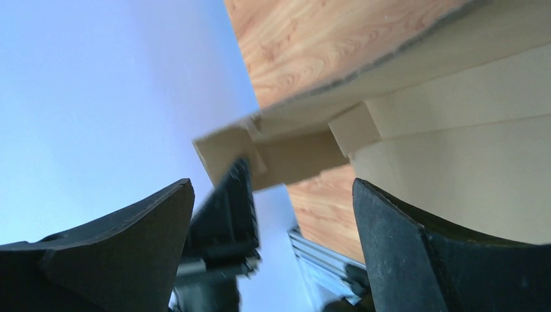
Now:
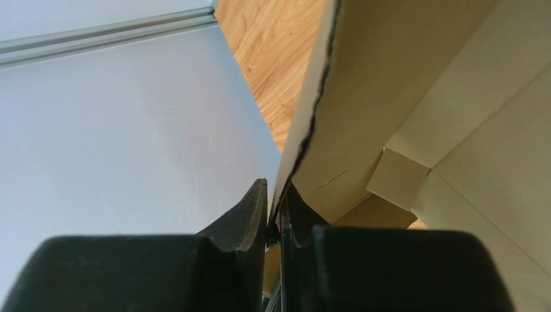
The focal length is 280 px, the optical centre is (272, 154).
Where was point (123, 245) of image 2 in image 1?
on the gripper
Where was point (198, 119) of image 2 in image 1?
[177, 51]
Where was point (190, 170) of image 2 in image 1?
[165, 101]
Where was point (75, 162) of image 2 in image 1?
[47, 74]
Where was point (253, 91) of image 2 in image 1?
[236, 31]
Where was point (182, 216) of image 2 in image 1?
[155, 144]
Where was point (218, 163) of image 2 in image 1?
[194, 98]
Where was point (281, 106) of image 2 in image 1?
[260, 47]
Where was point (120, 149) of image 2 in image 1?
[95, 69]
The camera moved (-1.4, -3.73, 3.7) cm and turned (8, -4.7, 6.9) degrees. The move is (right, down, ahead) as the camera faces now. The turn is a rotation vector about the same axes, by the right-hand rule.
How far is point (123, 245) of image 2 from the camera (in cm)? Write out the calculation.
Same point in image 1: it moves with the camera, so can't triangulate
Depth by eye ≈ 3.4 cm
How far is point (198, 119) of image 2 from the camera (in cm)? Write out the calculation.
Same point in image 1: (177, 51)
Lens distortion: small
With the camera's turn undone = (177, 51) rotated by (-8, 4.7, -6.9) degrees = (196, 105)
Disparity in y = 105 - 119 = -14 px
Pixels from centre = 105 - 154 = -49 px
Depth = (focal length * move down - pixels from centre * move ahead) / disparity = (280 * (-3.73) - (-49) * 3.7) / (-14) = (-1044.4 - (-181.3)) / (-14) = -863.1 / (-14) = 61.6 cm
